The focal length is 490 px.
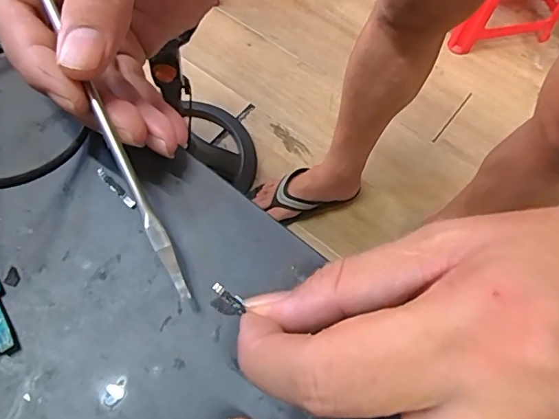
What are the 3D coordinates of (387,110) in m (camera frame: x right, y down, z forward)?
(0.185, -0.171, 0.859)

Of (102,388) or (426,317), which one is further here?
(102,388)

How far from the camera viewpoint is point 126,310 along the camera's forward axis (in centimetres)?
18.0

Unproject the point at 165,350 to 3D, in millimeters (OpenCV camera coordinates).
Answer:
(-41, 51, 174)

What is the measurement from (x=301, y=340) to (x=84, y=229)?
0.345 ft

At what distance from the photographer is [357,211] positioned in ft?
3.529

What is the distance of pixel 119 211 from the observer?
0.646 feet

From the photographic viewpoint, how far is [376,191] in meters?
1.095

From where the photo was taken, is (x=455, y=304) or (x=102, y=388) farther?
(x=102, y=388)

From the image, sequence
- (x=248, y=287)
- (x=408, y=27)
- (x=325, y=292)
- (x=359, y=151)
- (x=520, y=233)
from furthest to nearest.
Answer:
(x=359, y=151), (x=408, y=27), (x=248, y=287), (x=325, y=292), (x=520, y=233)

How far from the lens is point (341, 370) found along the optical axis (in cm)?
12.4

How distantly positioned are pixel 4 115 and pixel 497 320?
8.26 inches

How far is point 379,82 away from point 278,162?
1.166 feet

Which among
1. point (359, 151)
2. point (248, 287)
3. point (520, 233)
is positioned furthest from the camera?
point (359, 151)

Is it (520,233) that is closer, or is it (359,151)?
(520,233)

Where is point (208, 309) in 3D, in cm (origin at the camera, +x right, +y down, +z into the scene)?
(-2.7, 3.8, 18.2)

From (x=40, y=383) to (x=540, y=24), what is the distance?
1.438 m

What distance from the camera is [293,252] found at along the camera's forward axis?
0.195 metres

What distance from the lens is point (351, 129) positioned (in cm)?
90.1

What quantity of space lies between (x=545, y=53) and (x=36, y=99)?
4.657ft

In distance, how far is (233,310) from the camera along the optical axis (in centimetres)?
18.3

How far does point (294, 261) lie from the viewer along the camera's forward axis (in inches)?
7.61

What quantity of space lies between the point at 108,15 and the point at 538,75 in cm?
134.5
